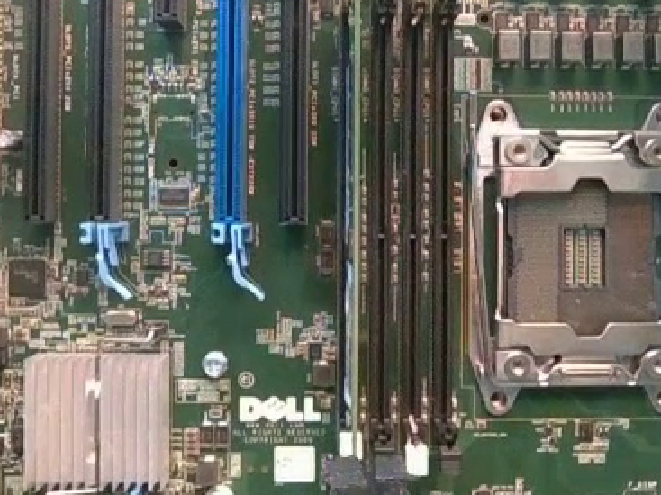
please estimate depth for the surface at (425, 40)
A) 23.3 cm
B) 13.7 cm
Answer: A
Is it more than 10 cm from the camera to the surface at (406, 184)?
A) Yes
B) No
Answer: A
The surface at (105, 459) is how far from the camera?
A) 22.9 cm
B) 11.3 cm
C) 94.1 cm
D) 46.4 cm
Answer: A
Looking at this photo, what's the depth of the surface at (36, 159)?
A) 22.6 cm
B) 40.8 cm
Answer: A
